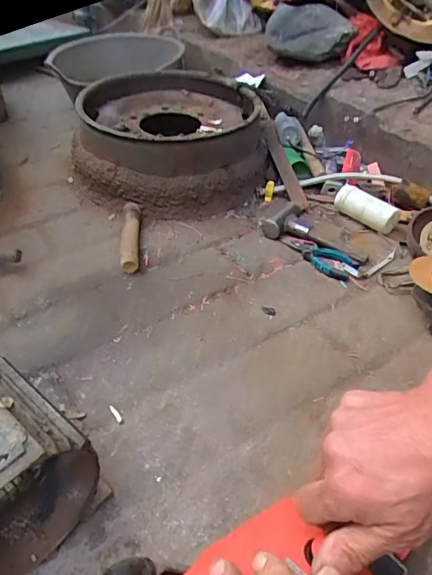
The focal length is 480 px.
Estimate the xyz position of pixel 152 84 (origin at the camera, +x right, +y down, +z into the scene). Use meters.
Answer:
(-0.167, -0.532, 1.275)

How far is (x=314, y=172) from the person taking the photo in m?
1.108

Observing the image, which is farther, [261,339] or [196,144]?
[196,144]

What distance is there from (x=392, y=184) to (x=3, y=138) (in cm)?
102.5

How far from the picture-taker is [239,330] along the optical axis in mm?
757

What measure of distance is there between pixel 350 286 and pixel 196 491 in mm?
456

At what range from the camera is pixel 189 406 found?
2.114 feet

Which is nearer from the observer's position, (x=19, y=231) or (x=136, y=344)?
(x=136, y=344)

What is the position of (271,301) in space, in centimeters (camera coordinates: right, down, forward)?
(9.2, 2.3, 80.3)

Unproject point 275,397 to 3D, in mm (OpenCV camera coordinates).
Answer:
(82, 152, 666)

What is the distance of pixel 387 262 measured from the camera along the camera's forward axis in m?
0.885

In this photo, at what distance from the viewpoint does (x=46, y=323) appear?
766 millimetres

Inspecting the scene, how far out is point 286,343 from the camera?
740 mm

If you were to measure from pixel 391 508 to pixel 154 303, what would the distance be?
0.576 m

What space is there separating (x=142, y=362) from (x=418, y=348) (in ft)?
1.356

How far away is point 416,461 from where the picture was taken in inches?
10.98

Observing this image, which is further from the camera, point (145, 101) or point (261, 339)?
point (145, 101)

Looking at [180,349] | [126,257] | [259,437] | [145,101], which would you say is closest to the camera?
[259,437]

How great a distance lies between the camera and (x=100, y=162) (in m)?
1.019

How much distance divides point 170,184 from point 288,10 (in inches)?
27.72

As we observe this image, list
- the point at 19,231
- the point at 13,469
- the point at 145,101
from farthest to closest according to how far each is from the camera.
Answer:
the point at 145,101
the point at 19,231
the point at 13,469

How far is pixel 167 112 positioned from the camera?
3.954ft

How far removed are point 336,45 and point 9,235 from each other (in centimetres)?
92.8
